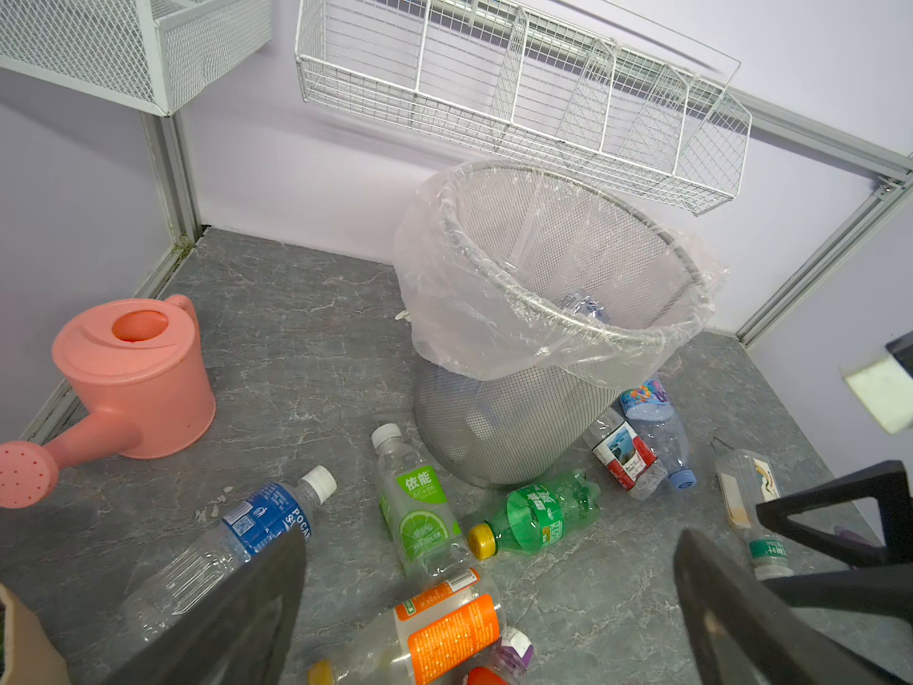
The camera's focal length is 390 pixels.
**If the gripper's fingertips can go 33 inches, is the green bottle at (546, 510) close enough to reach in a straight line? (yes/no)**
yes

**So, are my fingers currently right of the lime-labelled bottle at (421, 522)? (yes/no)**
yes

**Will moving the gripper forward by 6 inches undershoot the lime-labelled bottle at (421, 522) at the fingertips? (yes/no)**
yes

